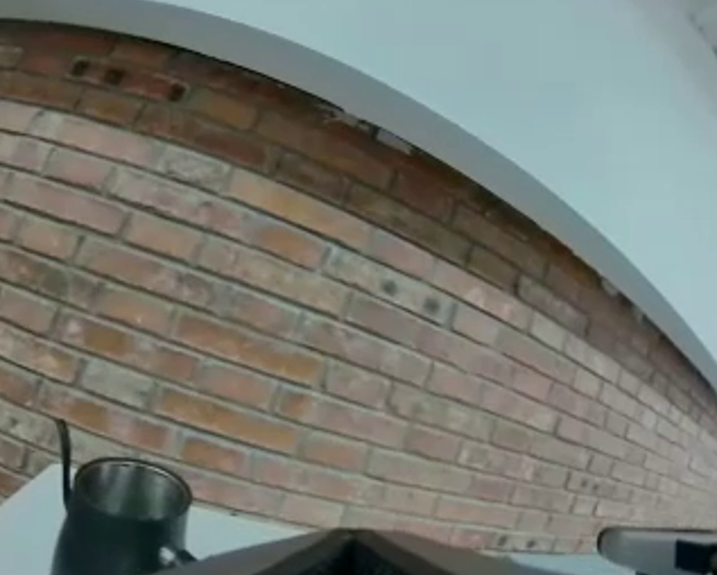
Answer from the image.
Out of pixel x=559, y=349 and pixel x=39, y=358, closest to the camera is pixel x=39, y=358.
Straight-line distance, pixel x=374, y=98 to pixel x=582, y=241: 17.6 inches.
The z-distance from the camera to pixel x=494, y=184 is 22.5 inches.
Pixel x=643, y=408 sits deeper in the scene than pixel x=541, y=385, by 4.8 inches.
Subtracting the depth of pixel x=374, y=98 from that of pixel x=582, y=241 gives 4.5 inches.
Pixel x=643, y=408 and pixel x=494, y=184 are 31.2 inches apart.
